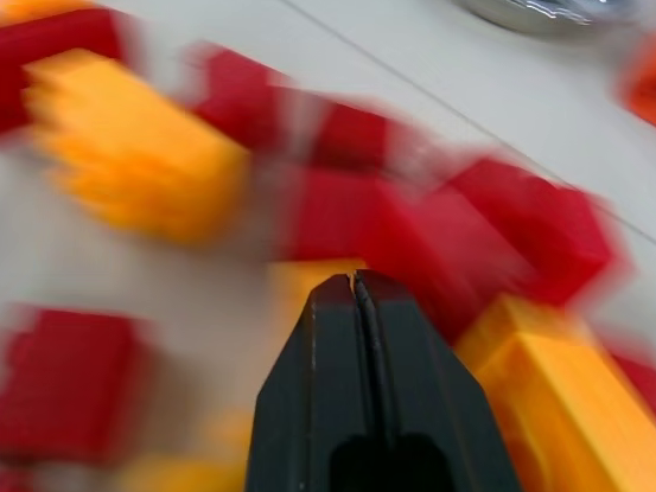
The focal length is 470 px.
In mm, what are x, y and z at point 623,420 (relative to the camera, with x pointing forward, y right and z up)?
(87, 56, -33)

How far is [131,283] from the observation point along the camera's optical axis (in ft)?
0.45

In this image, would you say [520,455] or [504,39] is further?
[504,39]

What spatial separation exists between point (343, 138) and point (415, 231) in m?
0.06

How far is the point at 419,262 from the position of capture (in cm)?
11.5

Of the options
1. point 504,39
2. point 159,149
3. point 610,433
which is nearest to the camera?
point 610,433

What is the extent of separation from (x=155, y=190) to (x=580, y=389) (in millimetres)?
110

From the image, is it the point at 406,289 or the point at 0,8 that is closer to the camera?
the point at 406,289

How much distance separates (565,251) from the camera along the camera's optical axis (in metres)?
0.12

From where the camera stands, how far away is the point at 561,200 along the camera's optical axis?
0.14 metres

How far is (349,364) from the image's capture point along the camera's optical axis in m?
0.06

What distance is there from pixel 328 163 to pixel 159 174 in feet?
0.20

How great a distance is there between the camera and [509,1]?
0.29m

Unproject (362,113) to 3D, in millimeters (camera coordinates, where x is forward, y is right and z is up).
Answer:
(174, 13, 49)

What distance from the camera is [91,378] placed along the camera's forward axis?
100 millimetres

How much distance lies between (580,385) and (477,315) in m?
0.03

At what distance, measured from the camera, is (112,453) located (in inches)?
3.85

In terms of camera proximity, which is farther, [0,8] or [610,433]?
[0,8]

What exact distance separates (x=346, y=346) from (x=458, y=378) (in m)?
0.02

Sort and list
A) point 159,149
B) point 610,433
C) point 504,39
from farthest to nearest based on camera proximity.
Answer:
1. point 504,39
2. point 159,149
3. point 610,433

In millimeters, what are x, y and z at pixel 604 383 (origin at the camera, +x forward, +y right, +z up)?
(93, 56, -28)

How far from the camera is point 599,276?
124mm
